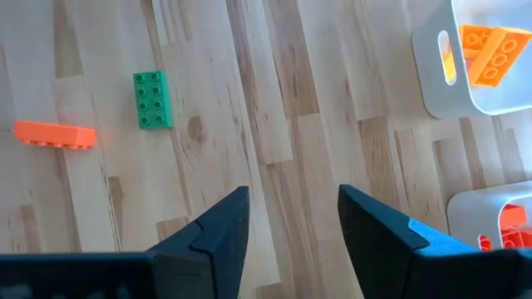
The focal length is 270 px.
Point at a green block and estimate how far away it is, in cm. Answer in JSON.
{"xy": [154, 108], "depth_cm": 30.3}
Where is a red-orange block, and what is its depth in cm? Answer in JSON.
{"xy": [43, 134], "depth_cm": 28.4}
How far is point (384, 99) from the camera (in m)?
0.344
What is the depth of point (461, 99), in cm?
27.7
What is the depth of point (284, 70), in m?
0.336
